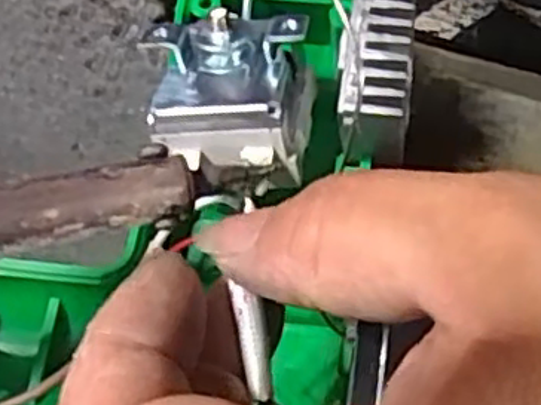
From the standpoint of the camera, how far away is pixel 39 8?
242 mm

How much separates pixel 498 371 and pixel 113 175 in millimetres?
81

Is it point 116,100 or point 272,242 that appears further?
point 116,100

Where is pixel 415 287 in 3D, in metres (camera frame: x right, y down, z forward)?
(0.020, 0.012, 0.117)

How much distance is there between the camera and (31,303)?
19.2 cm

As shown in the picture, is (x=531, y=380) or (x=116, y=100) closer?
(x=531, y=380)

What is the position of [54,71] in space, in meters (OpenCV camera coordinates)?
(-0.057, -0.035, 0.235)

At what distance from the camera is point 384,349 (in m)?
0.15

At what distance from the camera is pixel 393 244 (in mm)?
121

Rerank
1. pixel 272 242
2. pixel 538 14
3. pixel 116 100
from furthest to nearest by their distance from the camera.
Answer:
pixel 116 100 → pixel 538 14 → pixel 272 242

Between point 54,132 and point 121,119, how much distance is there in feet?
0.06

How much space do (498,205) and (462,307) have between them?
0.01 meters

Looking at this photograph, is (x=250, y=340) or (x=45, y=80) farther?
(x=45, y=80)

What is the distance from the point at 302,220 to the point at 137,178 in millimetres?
36

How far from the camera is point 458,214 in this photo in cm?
11.6

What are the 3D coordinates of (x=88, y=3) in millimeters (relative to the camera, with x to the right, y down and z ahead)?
(-50, -55, 239)

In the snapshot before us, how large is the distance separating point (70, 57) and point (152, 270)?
0.12 meters

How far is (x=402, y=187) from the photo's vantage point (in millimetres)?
125

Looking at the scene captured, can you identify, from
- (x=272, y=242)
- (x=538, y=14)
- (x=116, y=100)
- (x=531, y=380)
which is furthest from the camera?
(x=116, y=100)

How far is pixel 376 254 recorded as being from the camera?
12.2 cm

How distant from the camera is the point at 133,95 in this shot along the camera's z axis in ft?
0.75

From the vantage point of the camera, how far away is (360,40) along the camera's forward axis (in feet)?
0.56
